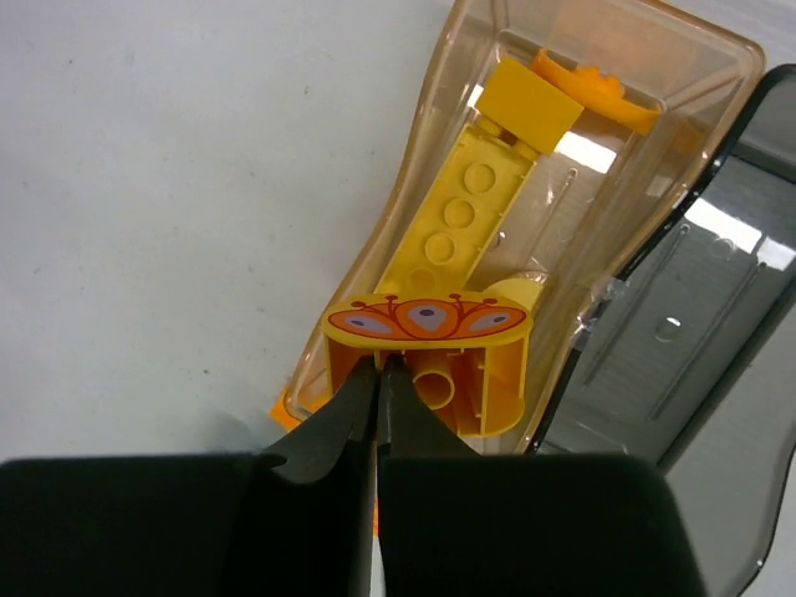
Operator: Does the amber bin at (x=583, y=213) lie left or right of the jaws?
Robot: Right, judging by the image.
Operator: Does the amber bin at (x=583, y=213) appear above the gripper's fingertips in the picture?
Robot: Yes.
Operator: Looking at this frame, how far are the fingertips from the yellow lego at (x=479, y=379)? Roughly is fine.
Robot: That's about 32 mm.
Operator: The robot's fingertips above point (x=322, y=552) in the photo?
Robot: Yes.
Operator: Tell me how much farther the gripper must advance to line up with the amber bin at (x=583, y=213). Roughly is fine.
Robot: About 74 mm, forward only.
